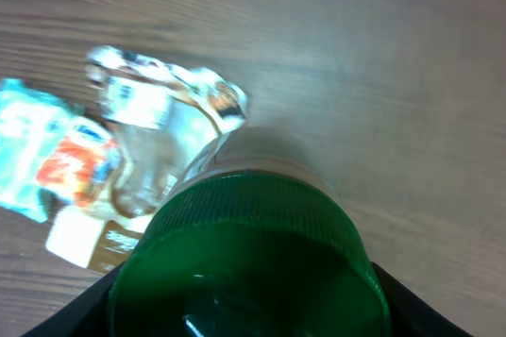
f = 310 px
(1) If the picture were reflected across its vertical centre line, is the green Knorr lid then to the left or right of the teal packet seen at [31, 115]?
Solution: Left.
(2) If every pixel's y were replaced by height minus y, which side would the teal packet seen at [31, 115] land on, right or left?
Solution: Left.
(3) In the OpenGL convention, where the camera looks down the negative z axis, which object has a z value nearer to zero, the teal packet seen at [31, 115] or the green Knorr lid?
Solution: The green Knorr lid.
